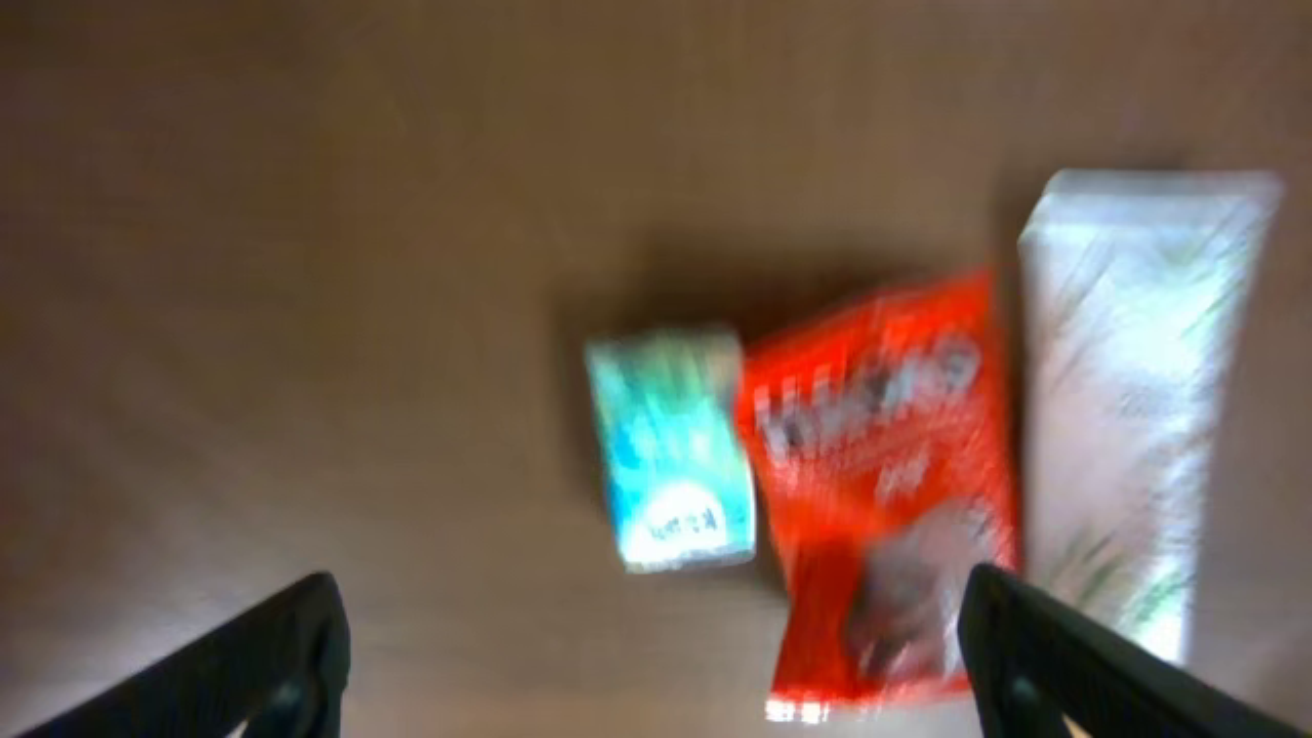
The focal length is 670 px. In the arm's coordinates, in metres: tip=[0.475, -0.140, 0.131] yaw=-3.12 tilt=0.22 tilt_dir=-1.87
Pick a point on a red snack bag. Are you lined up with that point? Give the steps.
Red snack bag: pixel (872, 406)
Going straight down, the gripper lands at: (628, 384)
Offset right in the picture ≈ 0.079 m
Offset up in the picture ≈ -0.008 m
Picture right, in the arm's axes = (cos(yaw), sin(yaw)) = (cos(-3.12), sin(-3.12)) = (-1.000, -0.022)
Picture up, in the arm's axes = (-sin(yaw), cos(yaw)) = (0.022, -1.000)
Move = offset right × picture right + offset up × picture up = 0.079 × (-1.000, -0.022) + (-0.008) × (0.022, -1.000) = (-0.079, 0.006) m
Goal = tip + move = (0.475, -0.140) + (-0.079, 0.006) = (0.396, -0.134) m
Distance to move = √((-0.079)² + 0.006²) = 0.079 m
Lined up (within 0.02 m)? 0.079 ≥ 0.02, so no
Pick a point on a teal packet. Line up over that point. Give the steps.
Teal packet: pixel (663, 376)
Going straight down, the gripper lands at: (628, 384)
Offset right in the picture ≈ 0.010 m
Offset up in the picture ≈ 0.003 m
Picture right, in the arm's axes = (cos(yaw), sin(yaw)) = (cos(-3.12), sin(-3.12)) = (-1.000, -0.022)
Picture up, in the arm's axes = (-sin(yaw), cos(yaw)) = (0.022, -1.000)
Move = offset right × picture right + offset up × picture up = 0.010 × (-1.000, -0.022) + 0.003 × (0.022, -1.000) = (-0.010, -0.003) m
Goal = tip + move = (0.475, -0.140) + (-0.010, -0.003) = (0.465, -0.143) m
Distance to move = √((-0.010)² + (-0.003)²) = 0.010 m
Lined up before the move (within 0.02 m)? 0.010 < 0.02, so yes
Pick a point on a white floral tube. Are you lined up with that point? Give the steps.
White floral tube: pixel (1140, 242)
Going straight down, the gripper lands at: (628, 384)
Offset right in the picture ≈ 0.171 m
Offset up in the picture ≈ 0.046 m
Picture right, in the arm's axes = (cos(yaw), sin(yaw)) = (cos(-3.12), sin(-3.12)) = (-1.000, -0.022)
Picture up, in the arm's axes = (-sin(yaw), cos(yaw)) = (0.022, -1.000)
Move = offset right × picture right + offset up × picture up = 0.171 × (-1.000, -0.022) + 0.046 × (0.022, -1.000) = (-0.170, -0.050) m
Goal = tip + move = (0.475, -0.140) + (-0.170, -0.050) = (0.305, -0.190) m
Distance to move = √((-0.170)² + (-0.050)²) = 0.177 m
Lined up (within 0.02 m)? 0.177 ≥ 0.02, so no
